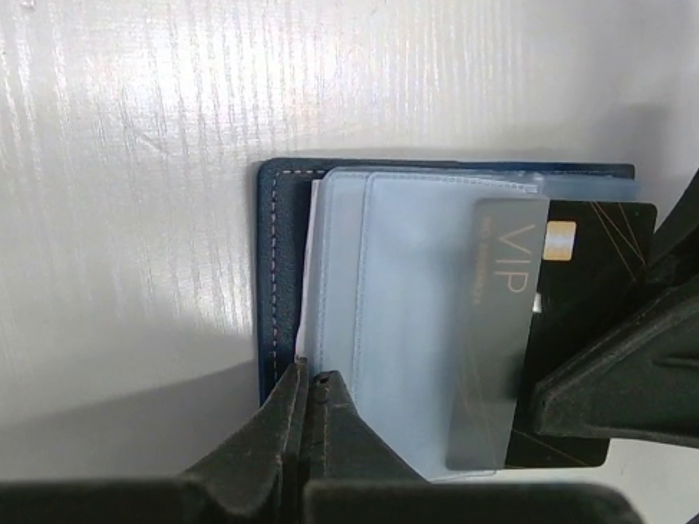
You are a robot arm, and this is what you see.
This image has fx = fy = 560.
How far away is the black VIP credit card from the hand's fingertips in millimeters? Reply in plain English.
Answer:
Something like 84 mm.
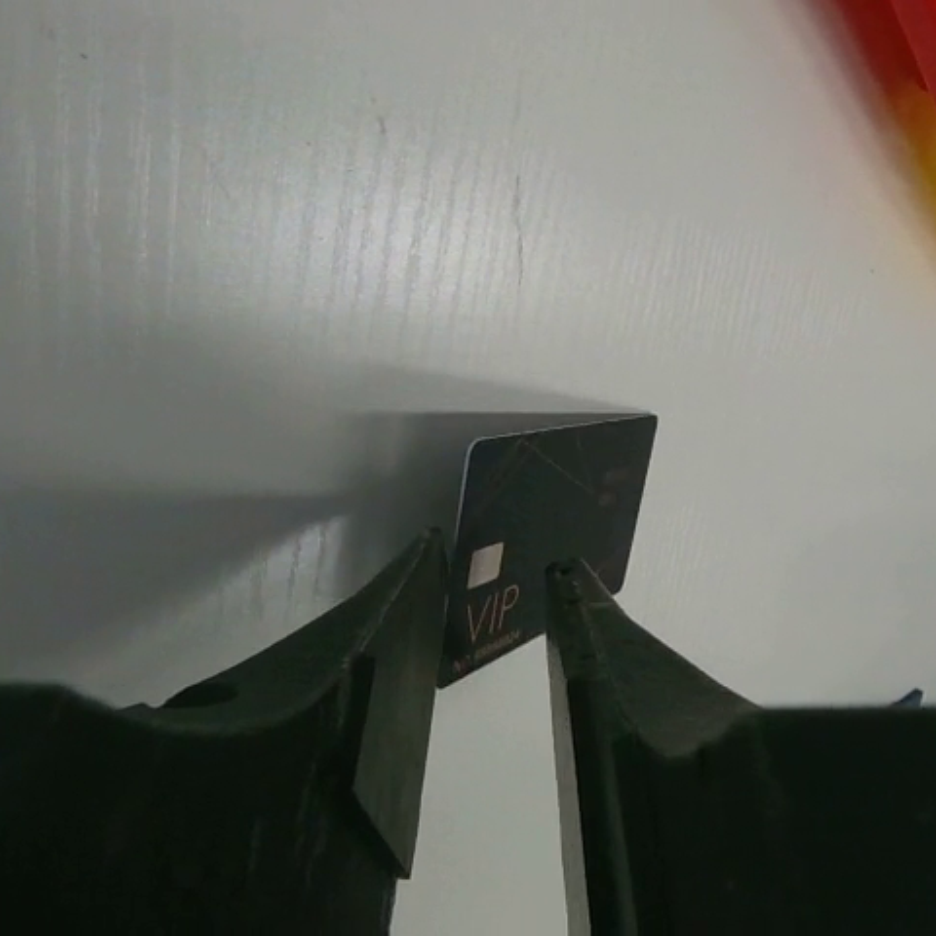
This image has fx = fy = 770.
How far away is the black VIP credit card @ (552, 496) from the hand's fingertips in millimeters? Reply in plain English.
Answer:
Something like 35 mm.
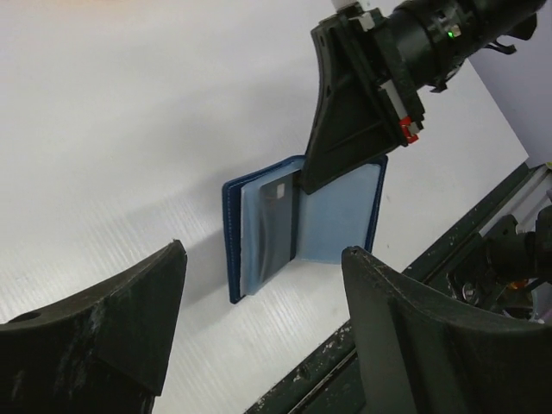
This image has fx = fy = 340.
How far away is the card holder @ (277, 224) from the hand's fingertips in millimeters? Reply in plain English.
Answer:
Something like 117 mm.
